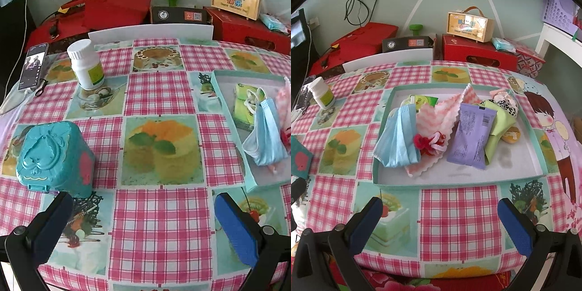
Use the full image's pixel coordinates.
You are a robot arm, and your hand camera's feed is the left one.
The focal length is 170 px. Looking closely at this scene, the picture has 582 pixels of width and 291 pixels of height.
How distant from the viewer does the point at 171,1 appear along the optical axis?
21.25 inches

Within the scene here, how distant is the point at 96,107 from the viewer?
12.17 inches

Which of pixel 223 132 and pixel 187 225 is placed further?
pixel 223 132

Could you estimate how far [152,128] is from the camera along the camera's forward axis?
0.878 feet

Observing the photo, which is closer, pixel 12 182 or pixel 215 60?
pixel 12 182

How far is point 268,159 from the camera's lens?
18.4 centimetres

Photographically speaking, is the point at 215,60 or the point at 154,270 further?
the point at 215,60

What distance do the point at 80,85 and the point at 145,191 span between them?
281mm

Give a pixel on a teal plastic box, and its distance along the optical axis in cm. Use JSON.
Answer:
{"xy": [53, 154], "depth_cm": 15.9}

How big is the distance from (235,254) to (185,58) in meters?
0.402

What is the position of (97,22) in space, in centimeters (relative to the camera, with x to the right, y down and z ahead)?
(-15.3, -39.9, 43.5)

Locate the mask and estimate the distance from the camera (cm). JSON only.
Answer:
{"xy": [267, 138], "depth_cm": 18.7}

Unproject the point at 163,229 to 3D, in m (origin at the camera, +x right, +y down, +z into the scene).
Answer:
(0.022, 0.101, 0.191)

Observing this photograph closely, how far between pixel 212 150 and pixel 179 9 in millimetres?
450

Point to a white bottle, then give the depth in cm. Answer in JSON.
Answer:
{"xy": [86, 65], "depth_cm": 28.2}

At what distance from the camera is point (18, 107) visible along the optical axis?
1.116ft

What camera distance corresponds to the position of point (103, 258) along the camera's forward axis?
0.174 meters

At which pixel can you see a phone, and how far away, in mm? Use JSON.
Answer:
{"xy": [34, 65], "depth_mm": 380}

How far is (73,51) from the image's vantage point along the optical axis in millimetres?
253

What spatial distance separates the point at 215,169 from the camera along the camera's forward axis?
224 mm

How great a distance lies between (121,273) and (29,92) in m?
0.458
